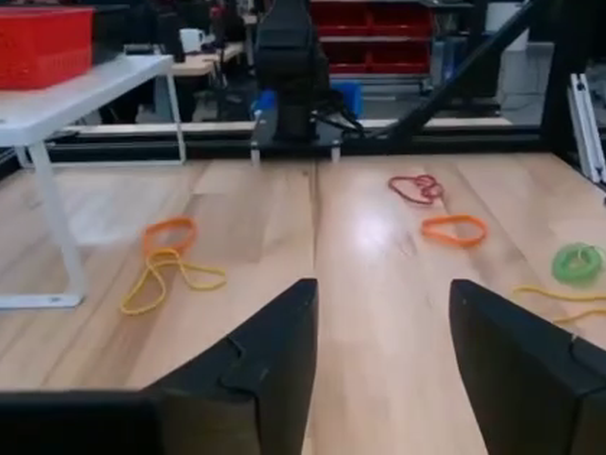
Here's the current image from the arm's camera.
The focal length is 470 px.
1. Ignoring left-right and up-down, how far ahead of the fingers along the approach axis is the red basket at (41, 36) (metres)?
~0.303 m
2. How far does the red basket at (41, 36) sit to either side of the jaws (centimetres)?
left 25.5 cm
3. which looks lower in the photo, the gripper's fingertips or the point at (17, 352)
the point at (17, 352)
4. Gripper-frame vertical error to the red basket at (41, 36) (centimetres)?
up 6.8 cm
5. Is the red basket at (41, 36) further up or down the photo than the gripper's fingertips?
up
